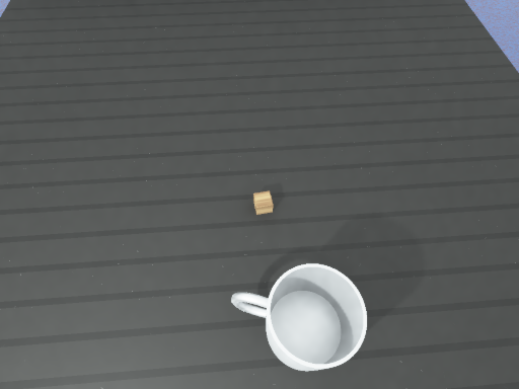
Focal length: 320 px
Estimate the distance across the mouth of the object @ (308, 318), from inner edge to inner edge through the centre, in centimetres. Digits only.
9.0
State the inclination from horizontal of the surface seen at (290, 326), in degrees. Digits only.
0
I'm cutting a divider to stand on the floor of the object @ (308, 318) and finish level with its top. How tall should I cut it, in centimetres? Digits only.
8.9
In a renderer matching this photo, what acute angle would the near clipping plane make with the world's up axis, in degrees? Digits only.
59
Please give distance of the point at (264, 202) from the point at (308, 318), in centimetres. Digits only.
16.4
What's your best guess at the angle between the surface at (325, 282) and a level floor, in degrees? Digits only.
89
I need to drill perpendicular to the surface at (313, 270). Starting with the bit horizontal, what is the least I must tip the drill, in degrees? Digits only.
2
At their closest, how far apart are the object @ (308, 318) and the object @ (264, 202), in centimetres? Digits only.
11.7
